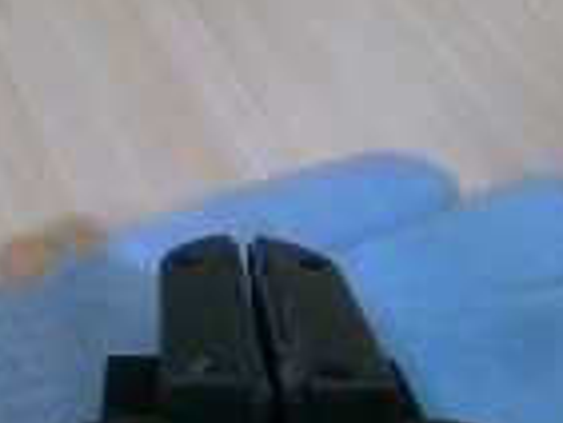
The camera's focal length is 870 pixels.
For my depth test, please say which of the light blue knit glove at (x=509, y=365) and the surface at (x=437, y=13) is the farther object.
surface at (x=437, y=13)
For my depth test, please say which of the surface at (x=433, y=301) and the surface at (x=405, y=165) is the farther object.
surface at (x=405, y=165)
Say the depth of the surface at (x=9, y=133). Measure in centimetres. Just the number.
16.6
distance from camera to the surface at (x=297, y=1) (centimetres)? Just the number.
18.5
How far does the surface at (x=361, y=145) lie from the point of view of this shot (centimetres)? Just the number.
16.7
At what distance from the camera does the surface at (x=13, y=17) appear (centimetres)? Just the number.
18.2
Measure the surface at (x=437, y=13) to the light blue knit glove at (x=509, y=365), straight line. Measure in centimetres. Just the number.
8.4
